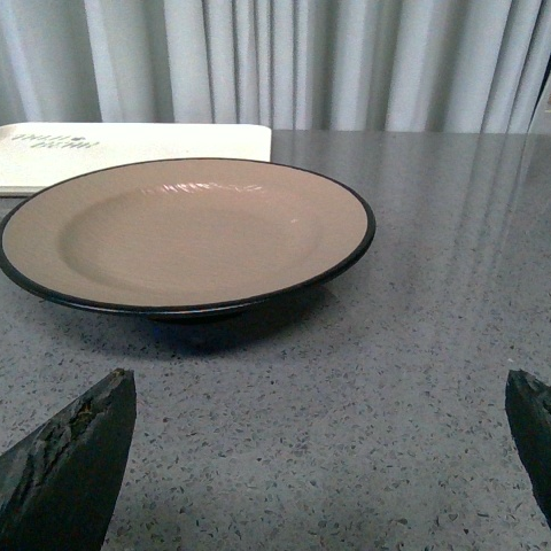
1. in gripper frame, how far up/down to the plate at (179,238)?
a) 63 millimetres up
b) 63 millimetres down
b) 63 millimetres down
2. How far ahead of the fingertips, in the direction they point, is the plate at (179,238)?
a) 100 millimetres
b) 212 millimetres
b) 212 millimetres
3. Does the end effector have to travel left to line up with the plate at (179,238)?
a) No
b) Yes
b) Yes
